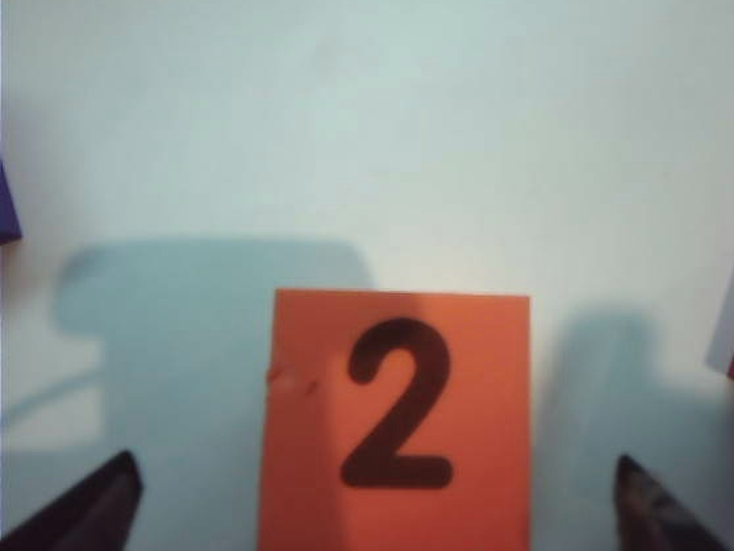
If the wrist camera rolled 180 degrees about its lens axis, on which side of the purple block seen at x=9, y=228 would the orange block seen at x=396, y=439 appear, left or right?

left

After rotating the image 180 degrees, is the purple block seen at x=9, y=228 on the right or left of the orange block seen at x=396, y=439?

right

